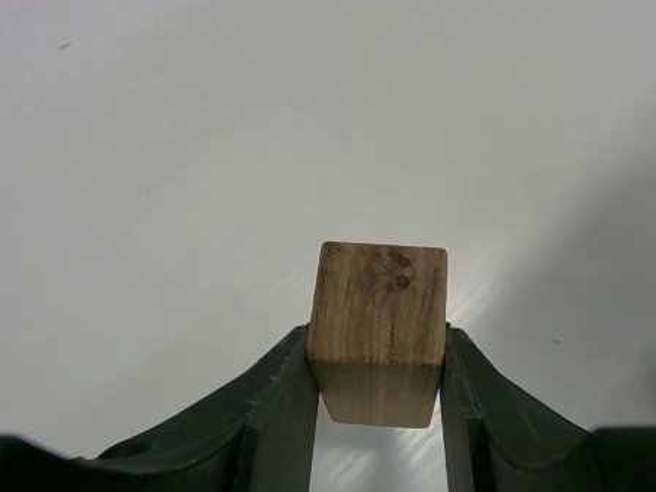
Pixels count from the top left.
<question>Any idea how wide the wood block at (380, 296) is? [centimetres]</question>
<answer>2.9 centimetres</answer>
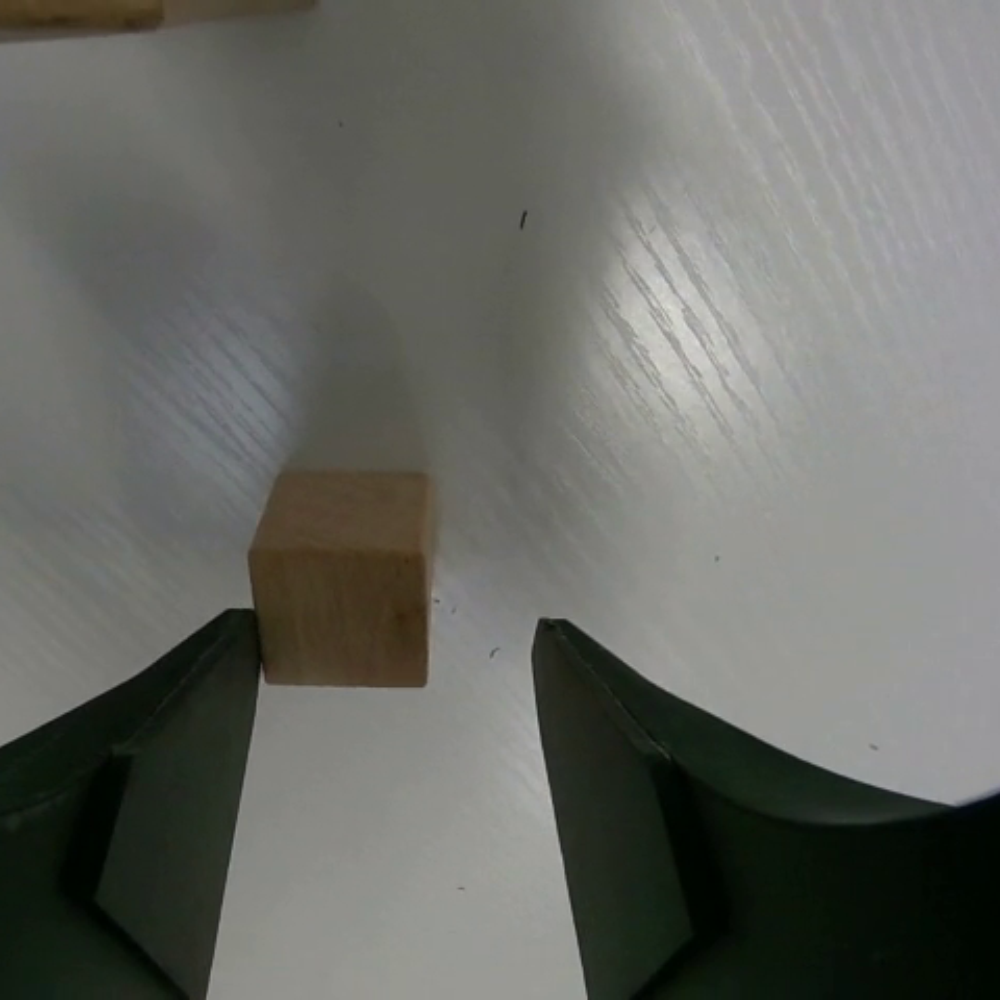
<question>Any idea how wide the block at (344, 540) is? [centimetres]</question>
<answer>2.9 centimetres</answer>
